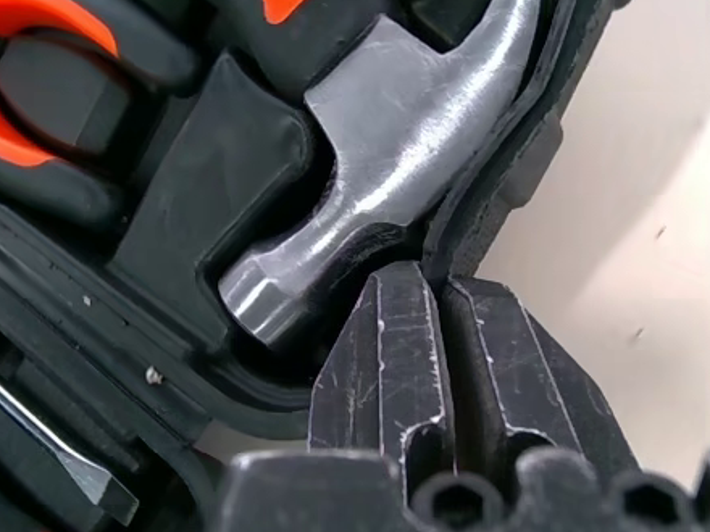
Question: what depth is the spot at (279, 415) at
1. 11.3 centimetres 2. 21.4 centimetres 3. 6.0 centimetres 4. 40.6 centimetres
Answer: 1

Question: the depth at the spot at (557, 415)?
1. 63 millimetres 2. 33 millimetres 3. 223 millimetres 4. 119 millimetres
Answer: 1

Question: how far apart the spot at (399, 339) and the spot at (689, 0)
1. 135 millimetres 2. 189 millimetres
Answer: 1

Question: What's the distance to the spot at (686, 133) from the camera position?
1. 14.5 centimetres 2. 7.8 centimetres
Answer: 1

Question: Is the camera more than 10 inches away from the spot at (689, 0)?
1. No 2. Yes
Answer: 1

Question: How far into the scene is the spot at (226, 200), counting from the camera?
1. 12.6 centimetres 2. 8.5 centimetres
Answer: 1

